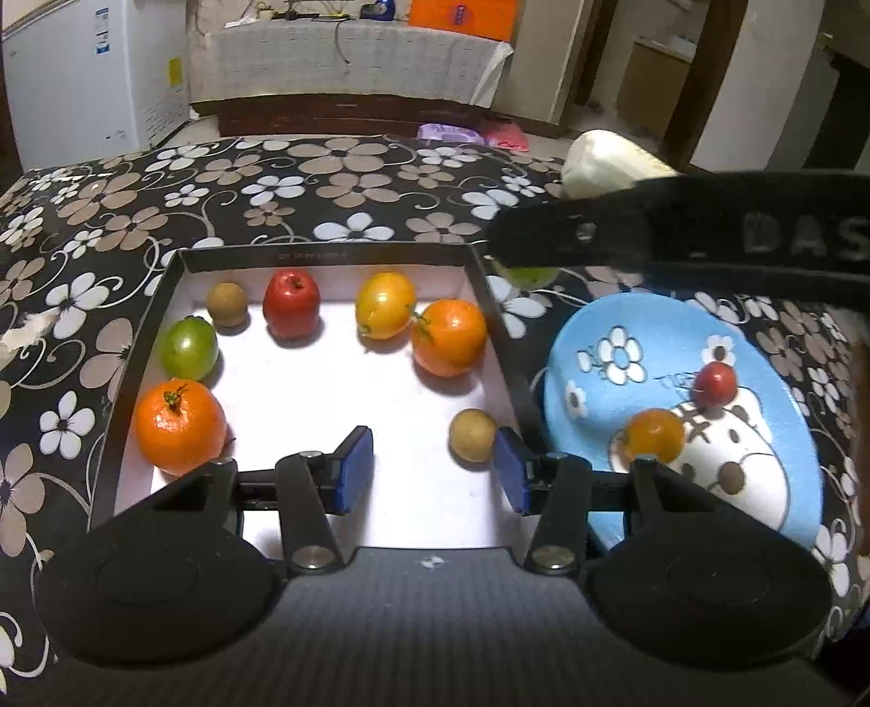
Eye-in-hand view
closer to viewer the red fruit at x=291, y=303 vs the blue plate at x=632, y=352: The red fruit.
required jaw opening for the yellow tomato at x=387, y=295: 3 centimeters.
